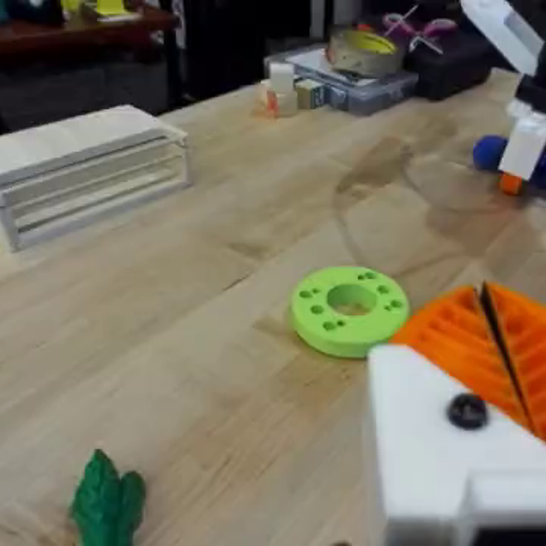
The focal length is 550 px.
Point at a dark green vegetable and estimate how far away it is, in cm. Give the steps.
Position in the image: (111, 498)
Edge pixels: (77, 492), (142, 516)
Apparent size = sqrt((142 - 77)^2 + (516 - 492)^2) = 69 px
Real size ≈ 3.4 cm
Depth = focal length * real size / apparent size = 550 * 3.4 / 69 = 27.1 cm
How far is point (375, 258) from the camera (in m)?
0.489
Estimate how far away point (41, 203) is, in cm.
47.9
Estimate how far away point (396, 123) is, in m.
0.737
